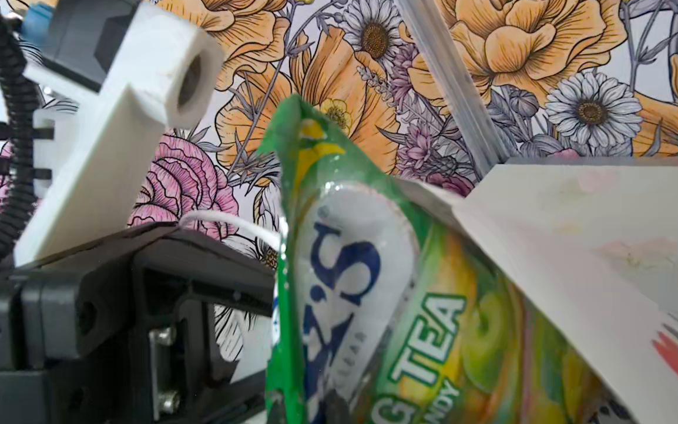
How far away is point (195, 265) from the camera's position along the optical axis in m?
0.127

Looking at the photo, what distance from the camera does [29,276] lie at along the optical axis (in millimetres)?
95

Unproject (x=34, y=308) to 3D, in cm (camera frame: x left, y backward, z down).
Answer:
(7.4, -9.1, 2.2)

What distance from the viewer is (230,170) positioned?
1.867 feet

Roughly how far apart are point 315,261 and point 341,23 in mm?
612

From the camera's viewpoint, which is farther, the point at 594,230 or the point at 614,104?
the point at 614,104

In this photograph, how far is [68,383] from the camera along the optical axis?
0.323ft

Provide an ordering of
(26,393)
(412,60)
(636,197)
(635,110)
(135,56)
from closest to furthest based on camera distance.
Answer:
1. (26,393)
2. (135,56)
3. (636,197)
4. (635,110)
5. (412,60)

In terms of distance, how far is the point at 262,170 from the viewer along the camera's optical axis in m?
0.592

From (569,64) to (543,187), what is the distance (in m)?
0.167

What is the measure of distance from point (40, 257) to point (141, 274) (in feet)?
0.100

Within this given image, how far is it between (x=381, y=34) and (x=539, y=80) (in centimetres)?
25.5

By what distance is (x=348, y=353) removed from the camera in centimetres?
9.4

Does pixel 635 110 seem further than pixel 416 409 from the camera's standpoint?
Yes

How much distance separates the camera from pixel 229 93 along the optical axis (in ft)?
1.822

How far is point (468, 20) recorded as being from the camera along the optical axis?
0.646 meters

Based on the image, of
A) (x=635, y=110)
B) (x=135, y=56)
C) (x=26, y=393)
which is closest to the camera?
(x=26, y=393)

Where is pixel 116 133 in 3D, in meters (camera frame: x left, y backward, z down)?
(0.070, -0.119, -0.023)

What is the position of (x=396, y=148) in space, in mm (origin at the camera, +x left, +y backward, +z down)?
(-98, -703, -104)

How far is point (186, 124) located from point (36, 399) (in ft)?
0.280

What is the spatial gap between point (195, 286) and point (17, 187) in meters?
0.069

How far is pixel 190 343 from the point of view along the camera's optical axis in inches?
5.13
